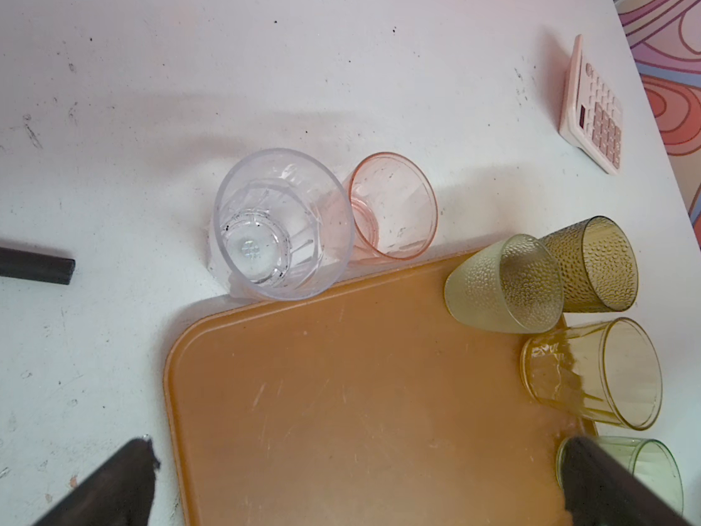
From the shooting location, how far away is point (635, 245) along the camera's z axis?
55.1 centimetres

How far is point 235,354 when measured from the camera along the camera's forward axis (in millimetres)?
299

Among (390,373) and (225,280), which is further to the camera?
(390,373)

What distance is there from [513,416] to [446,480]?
9.2 cm

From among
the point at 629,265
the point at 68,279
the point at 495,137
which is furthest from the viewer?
the point at 495,137

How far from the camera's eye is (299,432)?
310 millimetres

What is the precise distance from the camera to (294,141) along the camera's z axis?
1.141 feet

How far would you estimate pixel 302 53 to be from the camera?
36.6 cm

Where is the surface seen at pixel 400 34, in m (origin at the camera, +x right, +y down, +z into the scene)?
(0.052, -0.225, 0.423)

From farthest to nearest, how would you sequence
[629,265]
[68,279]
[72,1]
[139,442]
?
[629,265]
[72,1]
[68,279]
[139,442]

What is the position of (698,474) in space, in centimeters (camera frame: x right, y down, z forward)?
(42.3, 23.8, 52.5)

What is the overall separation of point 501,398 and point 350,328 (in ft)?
0.543

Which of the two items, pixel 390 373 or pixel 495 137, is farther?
pixel 495 137

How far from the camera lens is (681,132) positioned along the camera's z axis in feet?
2.199

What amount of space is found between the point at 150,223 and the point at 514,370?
0.342 m

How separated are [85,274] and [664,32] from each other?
868mm

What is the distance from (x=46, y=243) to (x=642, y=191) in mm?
687

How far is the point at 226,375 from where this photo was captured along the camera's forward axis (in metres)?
0.293

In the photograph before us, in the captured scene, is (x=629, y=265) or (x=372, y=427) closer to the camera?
(x=372, y=427)

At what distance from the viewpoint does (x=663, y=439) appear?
0.507m

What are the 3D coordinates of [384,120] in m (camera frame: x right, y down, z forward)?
(0.033, -0.128, 0.395)

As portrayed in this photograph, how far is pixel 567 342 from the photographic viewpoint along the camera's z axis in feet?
1.240

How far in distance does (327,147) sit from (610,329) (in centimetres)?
27.5
